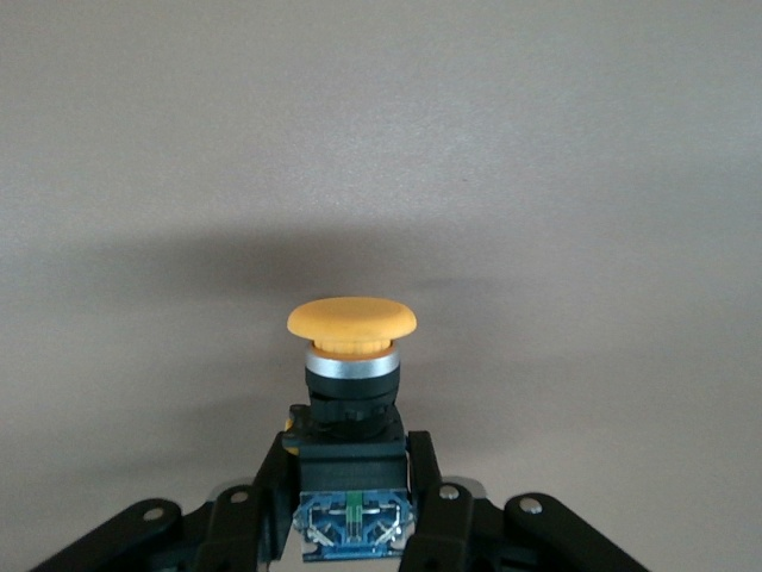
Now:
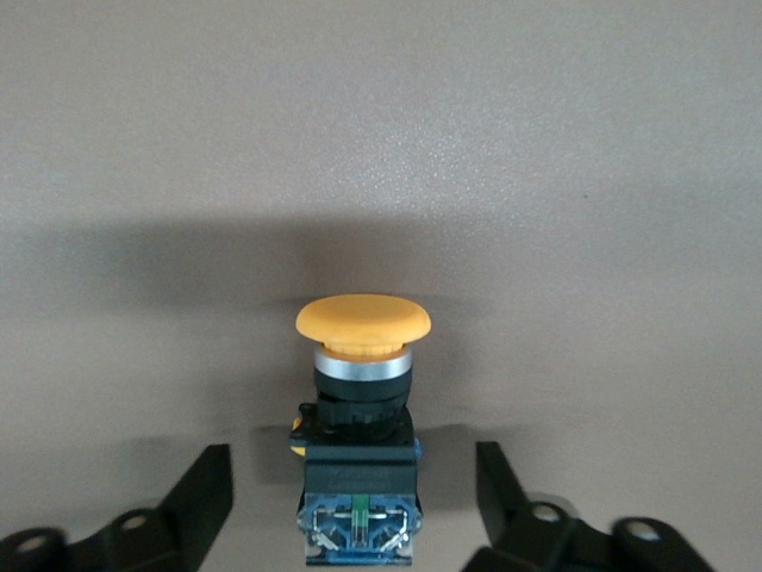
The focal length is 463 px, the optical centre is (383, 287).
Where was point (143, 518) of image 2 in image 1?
on the gripper
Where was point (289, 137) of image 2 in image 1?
[218, 158]
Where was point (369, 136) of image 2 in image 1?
[283, 154]
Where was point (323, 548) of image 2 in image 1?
moved
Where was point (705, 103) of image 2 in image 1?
[555, 115]
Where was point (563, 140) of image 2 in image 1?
[441, 150]
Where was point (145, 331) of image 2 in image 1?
[110, 321]
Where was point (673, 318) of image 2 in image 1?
[544, 291]
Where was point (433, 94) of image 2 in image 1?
[333, 118]
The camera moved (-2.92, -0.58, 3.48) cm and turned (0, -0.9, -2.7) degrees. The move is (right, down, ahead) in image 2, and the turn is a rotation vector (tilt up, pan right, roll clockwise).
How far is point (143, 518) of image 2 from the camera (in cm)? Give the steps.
Same point in image 1: it moves with the camera, so can't triangulate
Depth ≈ 10.7 cm
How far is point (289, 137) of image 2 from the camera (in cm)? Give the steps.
Same point in image 1: (218, 158)
Lens distortion: small
Corrected for the turn = (218, 158) rotated by (0, 0.9, 2.7) degrees = (232, 151)
Parallax in x = 232 - 289 = -57 px
Pixels from centre = 232 - 383 = -151 px
Depth = (focal length × move right - pixels from centre × move ahead) / parallax = (463 × (-2.92) - (-151) × 3.48) / (-57) = (-1351.96 - (-525.48)) / (-57) = -826.48 / (-57) = 14.5 cm
